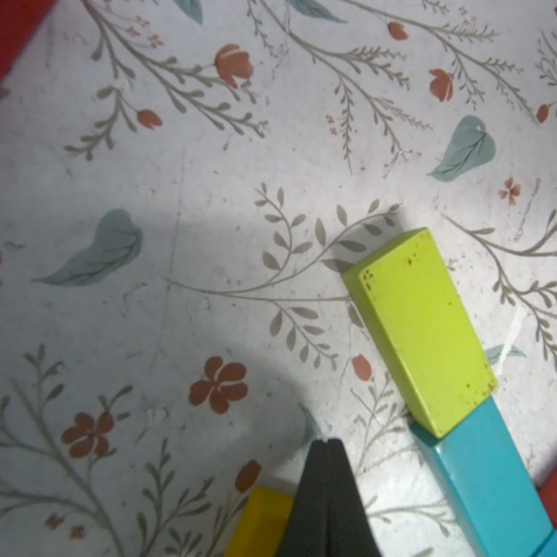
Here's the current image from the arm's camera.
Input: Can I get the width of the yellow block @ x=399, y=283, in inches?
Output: Approximately 1.2 in.
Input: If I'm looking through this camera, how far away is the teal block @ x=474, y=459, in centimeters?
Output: Approximately 10.7 cm.
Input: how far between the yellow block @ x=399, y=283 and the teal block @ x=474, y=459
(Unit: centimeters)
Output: Approximately 6.4 cm.
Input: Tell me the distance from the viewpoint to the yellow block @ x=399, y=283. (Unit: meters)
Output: Approximately 0.098 m.
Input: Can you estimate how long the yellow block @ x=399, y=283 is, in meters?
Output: Approximately 0.061 m.
